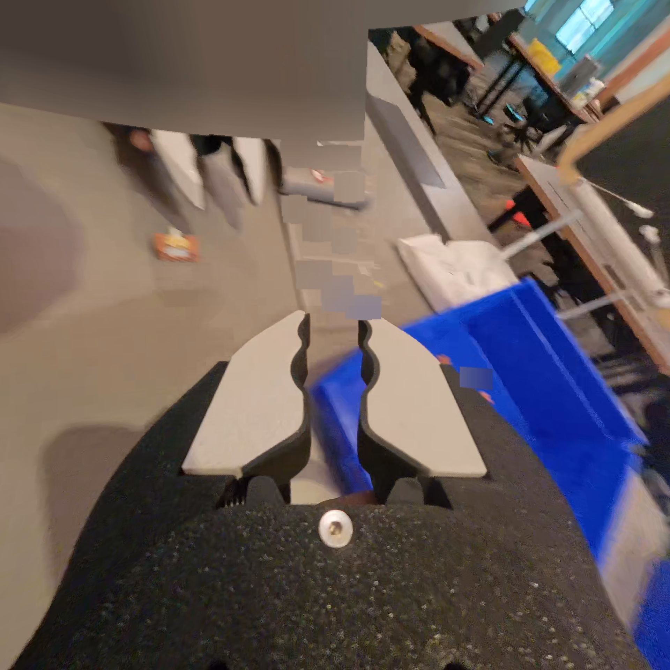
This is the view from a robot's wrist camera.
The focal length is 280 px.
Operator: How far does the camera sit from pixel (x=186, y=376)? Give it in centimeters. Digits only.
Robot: 22.5
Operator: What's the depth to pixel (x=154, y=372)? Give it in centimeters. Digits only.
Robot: 21.6
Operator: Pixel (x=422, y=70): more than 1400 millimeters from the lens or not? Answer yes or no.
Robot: Yes
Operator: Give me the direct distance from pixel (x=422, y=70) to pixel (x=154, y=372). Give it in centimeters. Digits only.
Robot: 301.0
